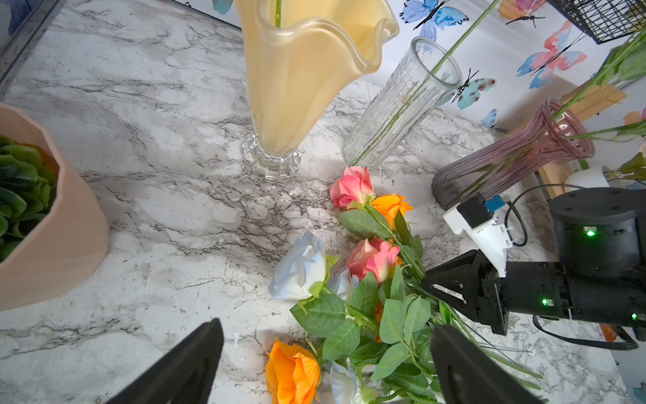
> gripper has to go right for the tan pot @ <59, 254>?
Nope
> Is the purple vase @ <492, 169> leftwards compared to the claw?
Nope
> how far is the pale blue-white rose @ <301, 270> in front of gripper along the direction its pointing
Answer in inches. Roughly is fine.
4 inches
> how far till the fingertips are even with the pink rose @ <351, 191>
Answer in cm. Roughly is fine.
22 centimeters
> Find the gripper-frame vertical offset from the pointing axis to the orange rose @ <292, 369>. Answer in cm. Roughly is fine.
16 centimeters down
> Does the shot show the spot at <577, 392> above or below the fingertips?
Below
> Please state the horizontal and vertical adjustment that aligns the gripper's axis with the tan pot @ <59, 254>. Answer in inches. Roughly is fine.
8 inches to the left; 1 inch down
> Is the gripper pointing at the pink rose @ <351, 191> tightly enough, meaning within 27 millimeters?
Nope
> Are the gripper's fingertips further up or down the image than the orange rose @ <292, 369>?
Up
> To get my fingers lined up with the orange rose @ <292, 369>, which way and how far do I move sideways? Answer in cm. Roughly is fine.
3 centimeters to the left
